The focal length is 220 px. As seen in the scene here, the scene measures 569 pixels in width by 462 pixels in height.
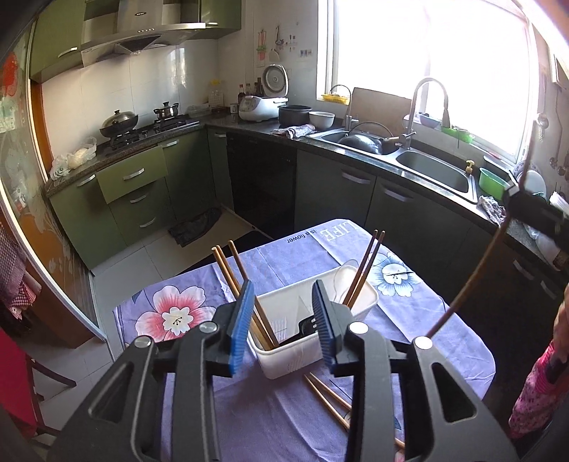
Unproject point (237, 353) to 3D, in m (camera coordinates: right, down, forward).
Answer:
(-0.017, 0.047, 0.075)

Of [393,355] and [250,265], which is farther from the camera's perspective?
[250,265]

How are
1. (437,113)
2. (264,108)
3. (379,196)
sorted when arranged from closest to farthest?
(379,196) → (437,113) → (264,108)

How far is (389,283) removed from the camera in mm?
426

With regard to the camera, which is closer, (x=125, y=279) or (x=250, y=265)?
(x=250, y=265)

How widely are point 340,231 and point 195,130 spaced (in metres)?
1.370

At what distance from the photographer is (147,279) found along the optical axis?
1.299 m

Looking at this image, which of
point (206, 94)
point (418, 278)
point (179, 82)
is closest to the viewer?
point (418, 278)

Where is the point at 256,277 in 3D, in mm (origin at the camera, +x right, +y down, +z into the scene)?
(-54, 90, 443)

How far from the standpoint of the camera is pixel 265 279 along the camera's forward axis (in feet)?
1.437

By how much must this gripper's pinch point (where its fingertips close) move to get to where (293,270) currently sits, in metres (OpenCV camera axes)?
(0.024, 0.044, 0.327)

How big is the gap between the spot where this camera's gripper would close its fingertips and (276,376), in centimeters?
22.1

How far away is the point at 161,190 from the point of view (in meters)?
1.416

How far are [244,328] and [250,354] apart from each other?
10.78 inches

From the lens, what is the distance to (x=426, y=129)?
0.931 m

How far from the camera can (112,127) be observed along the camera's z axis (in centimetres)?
102.7

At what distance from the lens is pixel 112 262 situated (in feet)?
4.453

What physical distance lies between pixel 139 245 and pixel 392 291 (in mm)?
1781

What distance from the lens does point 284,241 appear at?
52.8cm

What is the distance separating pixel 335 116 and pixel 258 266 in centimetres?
127.8

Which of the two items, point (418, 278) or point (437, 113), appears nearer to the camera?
point (418, 278)

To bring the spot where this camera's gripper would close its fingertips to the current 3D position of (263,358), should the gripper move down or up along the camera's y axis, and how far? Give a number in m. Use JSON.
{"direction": "down", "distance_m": 0.087}

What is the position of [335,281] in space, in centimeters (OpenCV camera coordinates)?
(6.6, 5.9, 25.9)

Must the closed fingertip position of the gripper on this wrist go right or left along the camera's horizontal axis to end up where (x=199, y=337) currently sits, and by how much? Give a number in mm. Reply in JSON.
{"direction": "left", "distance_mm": 31}

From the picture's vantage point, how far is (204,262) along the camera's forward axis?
1454 mm

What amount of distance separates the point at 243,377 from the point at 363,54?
66.65 inches

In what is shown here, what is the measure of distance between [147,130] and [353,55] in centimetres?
164.0
